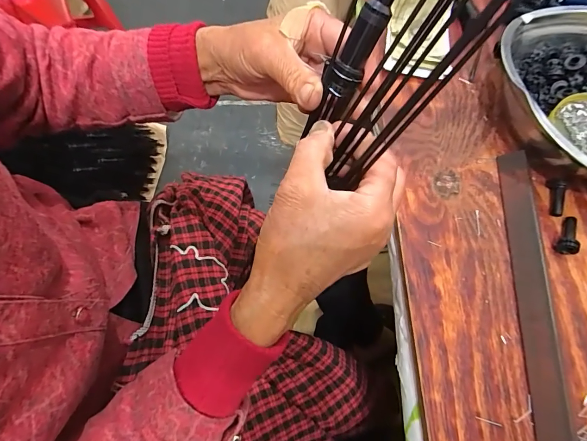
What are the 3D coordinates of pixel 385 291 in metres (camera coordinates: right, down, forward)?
(0.277, 0.214, 1.059)

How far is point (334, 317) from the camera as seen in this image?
2.984 ft

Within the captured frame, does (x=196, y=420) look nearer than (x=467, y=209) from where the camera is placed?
Yes

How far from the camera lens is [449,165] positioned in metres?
0.375

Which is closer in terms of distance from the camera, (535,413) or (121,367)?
(535,413)

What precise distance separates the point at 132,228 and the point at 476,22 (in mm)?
499

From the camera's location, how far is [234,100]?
131.6 cm

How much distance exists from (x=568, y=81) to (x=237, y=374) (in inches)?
17.84

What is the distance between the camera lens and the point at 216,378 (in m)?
0.206

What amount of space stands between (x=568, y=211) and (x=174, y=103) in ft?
1.334

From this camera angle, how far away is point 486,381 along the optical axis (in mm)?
305

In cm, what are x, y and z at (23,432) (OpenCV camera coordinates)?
(-15.6, 12.3, 20.3)

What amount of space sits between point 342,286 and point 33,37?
778 mm

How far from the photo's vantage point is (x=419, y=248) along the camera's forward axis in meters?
0.344

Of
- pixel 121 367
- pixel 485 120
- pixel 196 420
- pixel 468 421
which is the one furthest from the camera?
pixel 485 120

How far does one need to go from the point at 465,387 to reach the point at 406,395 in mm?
53

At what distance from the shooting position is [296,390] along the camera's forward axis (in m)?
0.480

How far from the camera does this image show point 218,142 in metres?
1.258

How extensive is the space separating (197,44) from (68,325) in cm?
24.0

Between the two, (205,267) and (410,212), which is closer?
(410,212)

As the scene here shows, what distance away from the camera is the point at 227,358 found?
0.666 ft

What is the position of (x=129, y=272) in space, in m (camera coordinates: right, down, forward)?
(-0.180, 0.057, 0.386)

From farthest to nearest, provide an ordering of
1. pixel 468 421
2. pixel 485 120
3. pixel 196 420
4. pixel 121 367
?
pixel 485 120, pixel 121 367, pixel 468 421, pixel 196 420
